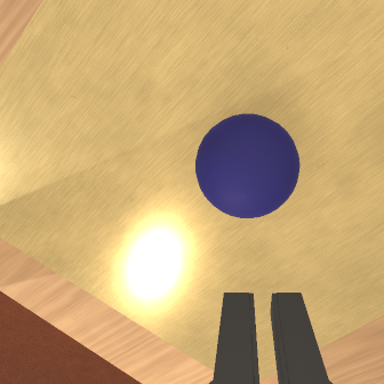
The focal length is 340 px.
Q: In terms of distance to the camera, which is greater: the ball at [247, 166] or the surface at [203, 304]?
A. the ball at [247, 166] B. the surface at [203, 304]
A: B.
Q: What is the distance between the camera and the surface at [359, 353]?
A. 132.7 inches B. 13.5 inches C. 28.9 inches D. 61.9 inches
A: B.
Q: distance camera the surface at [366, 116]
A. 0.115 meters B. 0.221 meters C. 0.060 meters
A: B.
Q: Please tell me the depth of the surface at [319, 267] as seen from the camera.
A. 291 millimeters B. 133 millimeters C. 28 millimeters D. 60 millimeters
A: A.
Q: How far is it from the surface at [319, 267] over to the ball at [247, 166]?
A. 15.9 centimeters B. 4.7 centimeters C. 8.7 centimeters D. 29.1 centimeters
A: A.
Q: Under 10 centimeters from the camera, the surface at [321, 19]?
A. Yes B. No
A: B.
